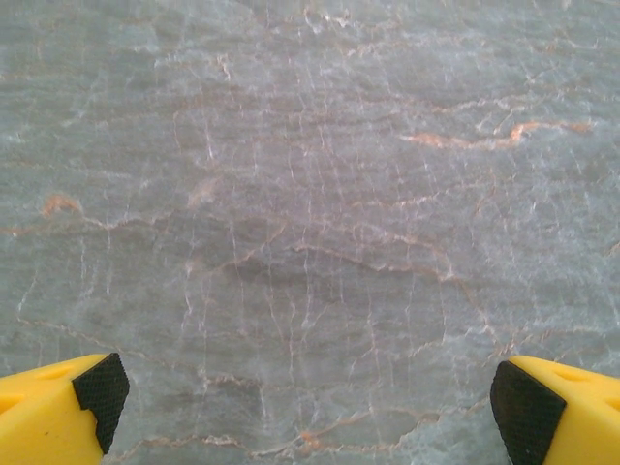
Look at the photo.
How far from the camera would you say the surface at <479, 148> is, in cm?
27.9 cm.
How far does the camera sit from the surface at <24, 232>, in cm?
19.8 cm.
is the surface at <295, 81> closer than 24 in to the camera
Yes.
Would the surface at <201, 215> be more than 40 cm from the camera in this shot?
No.
